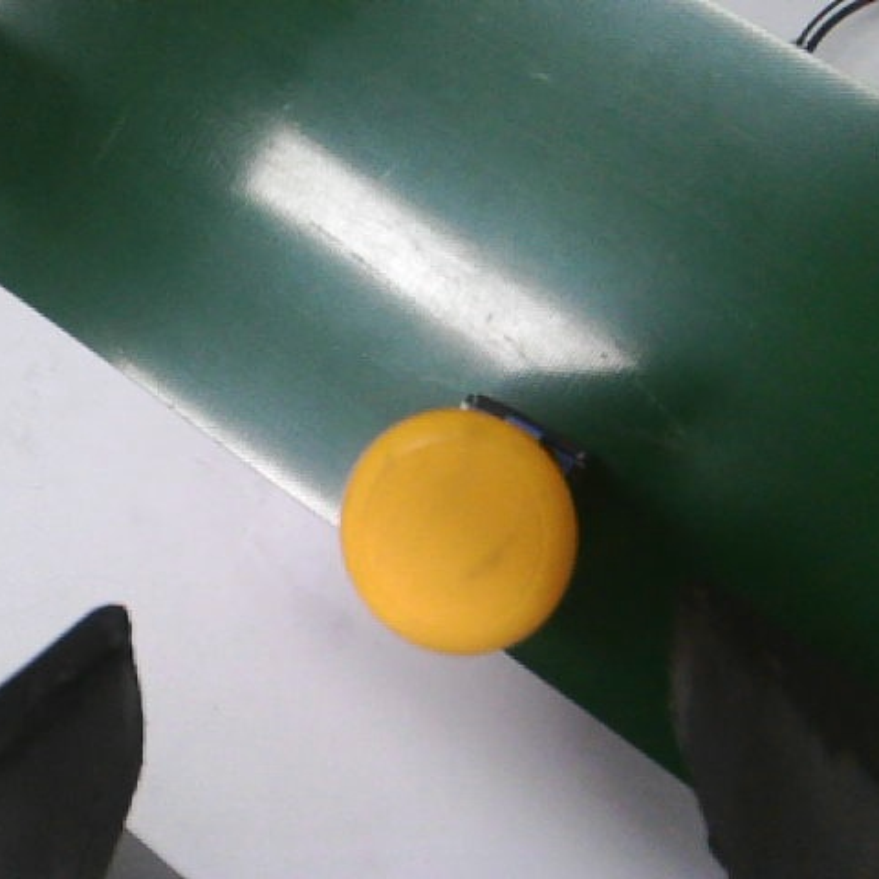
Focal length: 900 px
- the yellow button distance from lens: 5.2 inches.
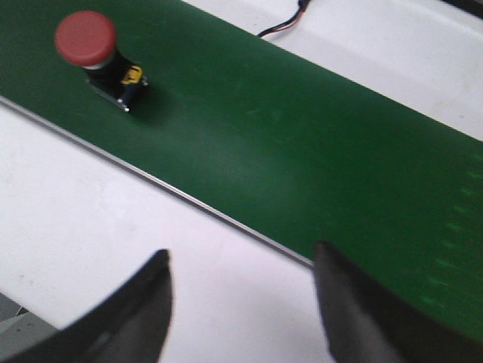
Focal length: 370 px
- the red cap distance from lens: 9.3 inches.
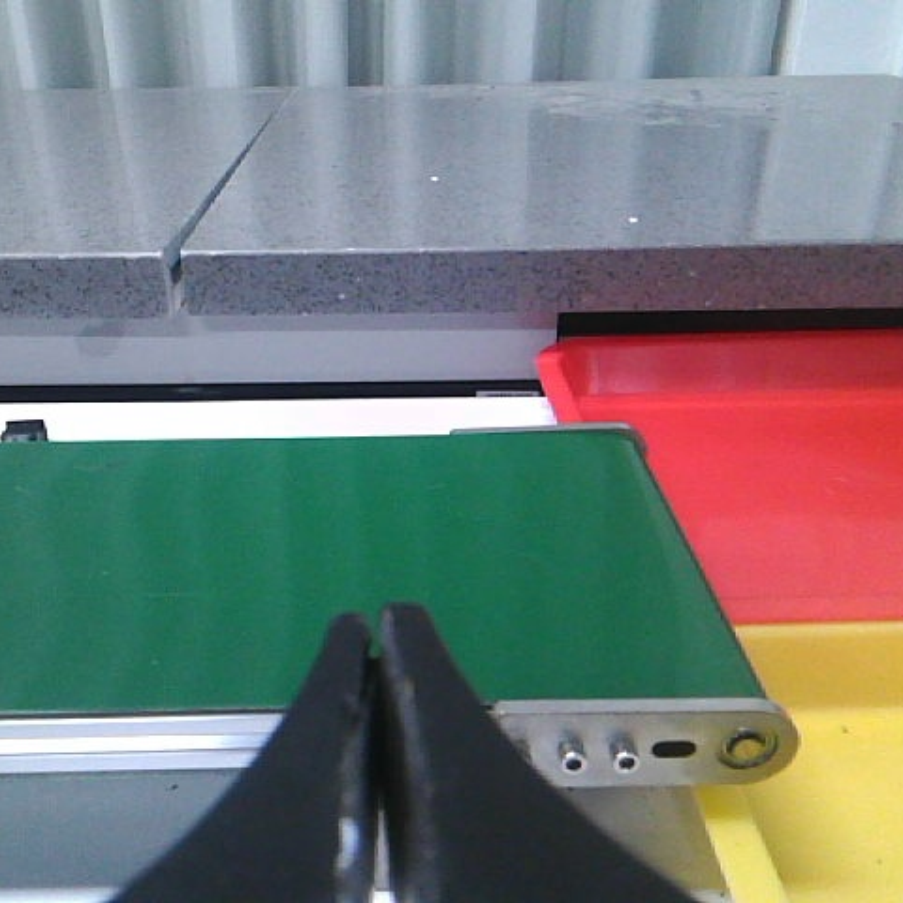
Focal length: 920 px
- the green conveyor belt distance from lens: 12.1 inches.
